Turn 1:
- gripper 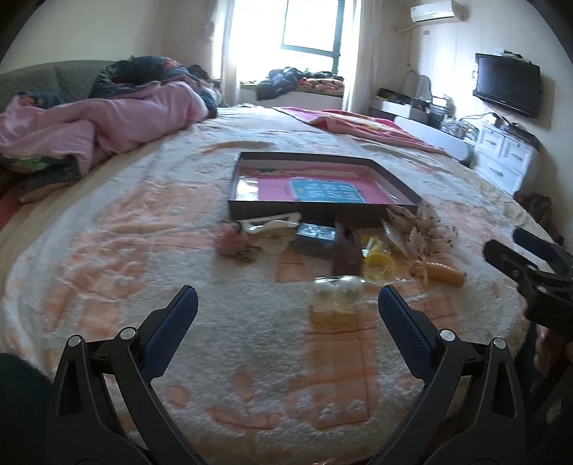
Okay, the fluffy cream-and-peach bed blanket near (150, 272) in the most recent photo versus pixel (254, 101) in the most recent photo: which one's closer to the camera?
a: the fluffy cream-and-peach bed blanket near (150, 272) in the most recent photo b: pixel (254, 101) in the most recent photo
a
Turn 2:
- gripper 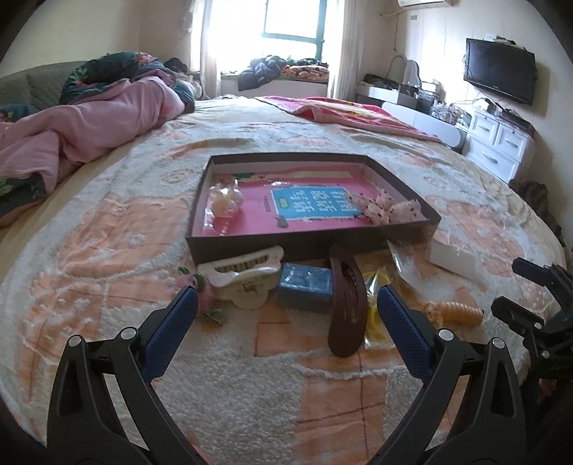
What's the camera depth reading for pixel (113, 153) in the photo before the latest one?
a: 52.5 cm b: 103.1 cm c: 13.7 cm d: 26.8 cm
a
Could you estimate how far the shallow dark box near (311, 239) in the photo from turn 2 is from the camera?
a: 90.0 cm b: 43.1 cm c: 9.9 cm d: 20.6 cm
d
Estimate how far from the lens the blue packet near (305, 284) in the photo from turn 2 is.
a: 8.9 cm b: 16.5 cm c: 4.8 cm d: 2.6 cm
b
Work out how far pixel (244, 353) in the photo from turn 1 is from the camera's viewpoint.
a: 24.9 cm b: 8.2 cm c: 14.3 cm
c
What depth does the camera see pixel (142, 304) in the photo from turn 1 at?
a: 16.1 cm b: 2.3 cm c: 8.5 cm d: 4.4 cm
a
